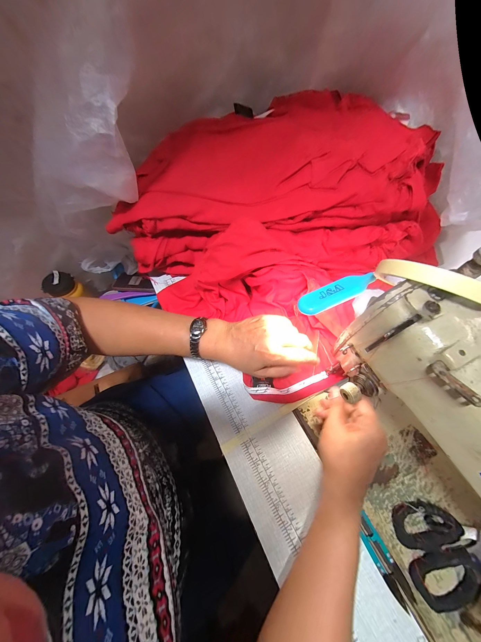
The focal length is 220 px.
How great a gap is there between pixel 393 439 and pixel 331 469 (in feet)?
0.448

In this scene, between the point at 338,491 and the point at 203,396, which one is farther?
the point at 203,396

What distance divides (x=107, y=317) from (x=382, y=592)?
1.483ft

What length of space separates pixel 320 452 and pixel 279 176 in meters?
0.408

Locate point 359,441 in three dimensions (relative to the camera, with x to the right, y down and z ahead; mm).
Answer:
(132, 134, 242)

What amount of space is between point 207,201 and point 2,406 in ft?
1.186

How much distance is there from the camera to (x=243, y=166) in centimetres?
37.3

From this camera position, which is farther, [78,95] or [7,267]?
[7,267]

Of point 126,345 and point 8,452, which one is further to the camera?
point 126,345

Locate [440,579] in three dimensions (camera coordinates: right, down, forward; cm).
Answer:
(22.7, 29.3, 24.7)

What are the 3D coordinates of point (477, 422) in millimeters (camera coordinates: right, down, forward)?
(156, 67, 143)

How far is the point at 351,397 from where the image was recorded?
21.6 cm

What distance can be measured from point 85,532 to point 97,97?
16.76 inches

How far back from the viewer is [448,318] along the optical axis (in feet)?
0.508

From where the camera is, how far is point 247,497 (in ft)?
0.921

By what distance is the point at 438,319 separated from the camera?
15.5cm

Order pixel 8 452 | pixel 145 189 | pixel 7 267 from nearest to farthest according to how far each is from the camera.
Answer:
pixel 8 452 → pixel 145 189 → pixel 7 267

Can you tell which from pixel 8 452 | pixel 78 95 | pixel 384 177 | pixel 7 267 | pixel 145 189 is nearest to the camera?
pixel 8 452

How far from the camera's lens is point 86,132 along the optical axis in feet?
0.865

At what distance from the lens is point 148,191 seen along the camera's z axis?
357 millimetres

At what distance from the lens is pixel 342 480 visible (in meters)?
0.232

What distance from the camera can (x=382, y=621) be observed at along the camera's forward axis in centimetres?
23.1

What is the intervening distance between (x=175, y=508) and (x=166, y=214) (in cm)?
45.6
